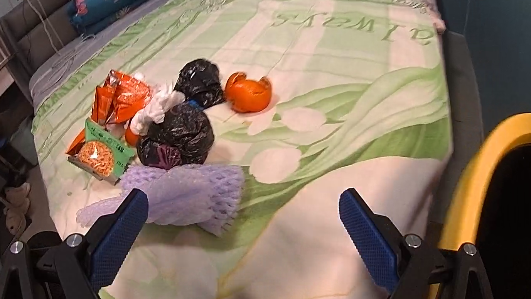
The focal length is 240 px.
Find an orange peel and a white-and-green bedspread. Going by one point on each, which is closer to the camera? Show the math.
Orange peel: at (249, 92), depth: about 29.0 cm
White-and-green bedspread: at (341, 111), depth: about 25.9 cm
Compare the depths: 25.9 < 29.0
Answer: white-and-green bedspread
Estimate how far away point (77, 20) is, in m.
1.233
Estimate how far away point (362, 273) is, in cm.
13.9
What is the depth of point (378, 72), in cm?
28.7
